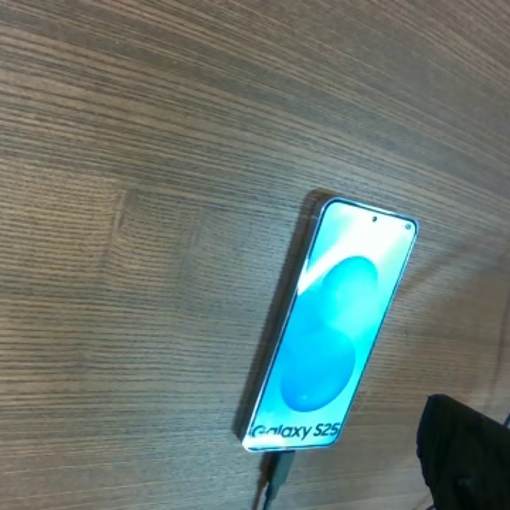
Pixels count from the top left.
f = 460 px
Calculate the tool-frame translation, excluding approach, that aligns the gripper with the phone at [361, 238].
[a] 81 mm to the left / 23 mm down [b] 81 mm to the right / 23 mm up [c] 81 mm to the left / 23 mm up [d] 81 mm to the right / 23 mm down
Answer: d
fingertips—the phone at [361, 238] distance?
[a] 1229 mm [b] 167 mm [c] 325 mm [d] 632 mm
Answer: b
